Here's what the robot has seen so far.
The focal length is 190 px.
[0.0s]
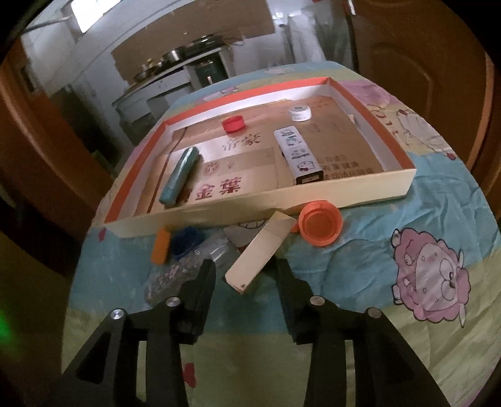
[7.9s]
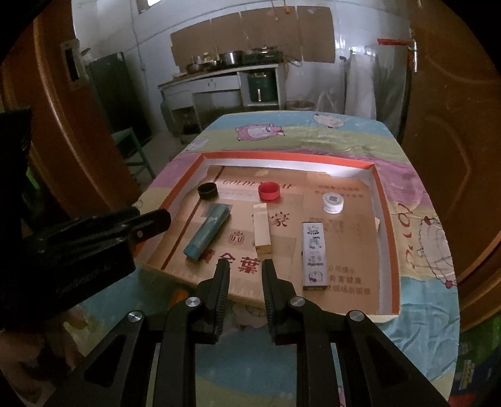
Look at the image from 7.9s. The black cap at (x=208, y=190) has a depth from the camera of 28.7 centimetres.
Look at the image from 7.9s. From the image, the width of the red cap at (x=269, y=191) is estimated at 3.0 centimetres.
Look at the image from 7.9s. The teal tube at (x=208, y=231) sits 23.2 centimetres from the camera.
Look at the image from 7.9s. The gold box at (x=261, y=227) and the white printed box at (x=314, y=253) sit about 6.5 centimetres from each other.
